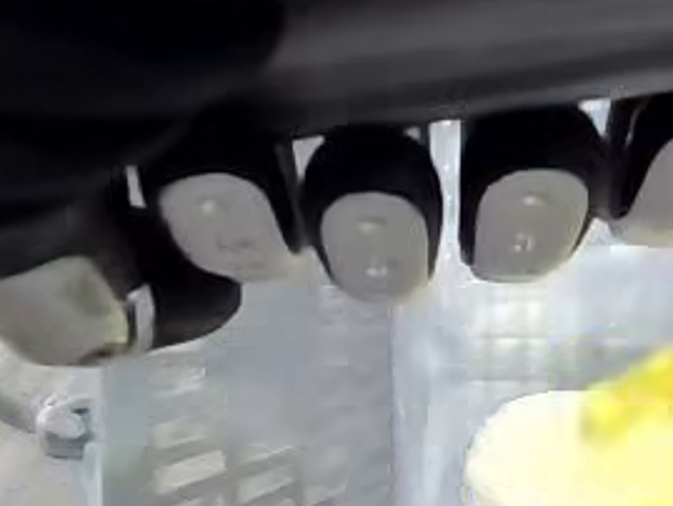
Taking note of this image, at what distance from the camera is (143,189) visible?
0.083 meters

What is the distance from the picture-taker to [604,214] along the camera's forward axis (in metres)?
0.089

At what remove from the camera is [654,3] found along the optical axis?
6.2 centimetres

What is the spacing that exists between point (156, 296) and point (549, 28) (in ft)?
0.191

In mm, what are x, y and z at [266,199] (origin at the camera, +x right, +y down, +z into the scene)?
(-8, -6, 83)

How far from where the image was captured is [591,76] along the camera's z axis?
0.223 feet

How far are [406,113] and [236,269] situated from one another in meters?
0.031

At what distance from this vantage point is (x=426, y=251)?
3.49 inches

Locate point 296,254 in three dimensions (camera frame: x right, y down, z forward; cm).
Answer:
(-0.5, 0.0, 9.4)

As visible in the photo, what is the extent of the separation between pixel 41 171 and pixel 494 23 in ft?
0.133

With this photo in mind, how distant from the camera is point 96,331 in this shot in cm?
9.5

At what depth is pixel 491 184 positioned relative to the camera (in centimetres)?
8.0

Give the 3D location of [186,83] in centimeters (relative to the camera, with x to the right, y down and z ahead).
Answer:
(-1.2, -1.4, 6.4)

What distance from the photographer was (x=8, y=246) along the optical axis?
0.254 ft

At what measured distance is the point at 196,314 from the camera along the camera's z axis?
10.5cm
